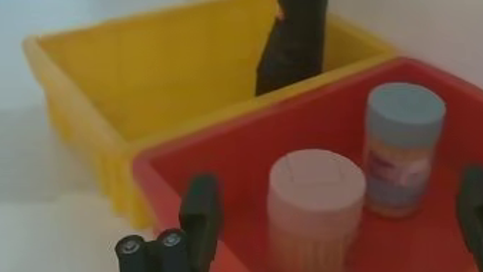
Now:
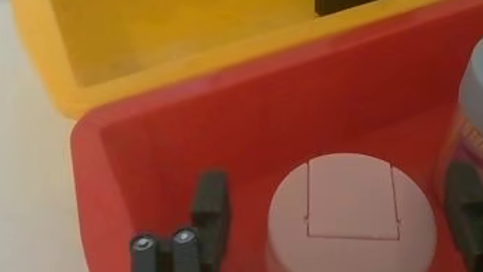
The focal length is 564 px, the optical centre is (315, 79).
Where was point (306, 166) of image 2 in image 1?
[287, 156]
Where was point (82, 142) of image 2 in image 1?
[140, 169]
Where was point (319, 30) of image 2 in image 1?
[269, 100]
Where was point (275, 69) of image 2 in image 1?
[250, 120]
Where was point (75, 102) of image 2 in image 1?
[127, 149]
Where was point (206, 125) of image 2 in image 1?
[210, 161]
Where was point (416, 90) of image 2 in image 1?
[337, 139]
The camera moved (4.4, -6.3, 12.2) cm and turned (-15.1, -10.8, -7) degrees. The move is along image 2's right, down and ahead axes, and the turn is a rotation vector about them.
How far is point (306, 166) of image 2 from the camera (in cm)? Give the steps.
Same point in image 1: (287, 156)
Lens distortion: small
Corrected for the turn = (287, 156) rotated by (15.1, 10.8, 7) degrees = (394, 9)
Parallax in y = 9 - 166 = -157 px
Pixels from centre = 9 - 79 = -70 px
Depth = (focal length * move down - pixels from centre * move ahead) / parallax = (564 * (-6.3) - (-70) * 12.2) / (-157) = (-3553.2 - (-854)) / (-157) = -2699.2 / (-157) = 17.2 cm
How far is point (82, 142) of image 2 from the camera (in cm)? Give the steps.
Same point in image 1: (140, 169)
Lens distortion: small
Corrected for the turn = (140, 169) rotated by (15.1, 10.8, 7) degrees = (252, 4)
Parallax in x = 252 - 82 = 170 px
Pixels from centre = 252 - 315 = -63 px
Depth = (focal length * move right - pixels from centre * move ahead) / parallax = (564 * 4.4 - (-63) * 12.2) / 170 = (2481.6 - (-768.6)) / 170 = 3250.2 / 170 = 19.1 cm
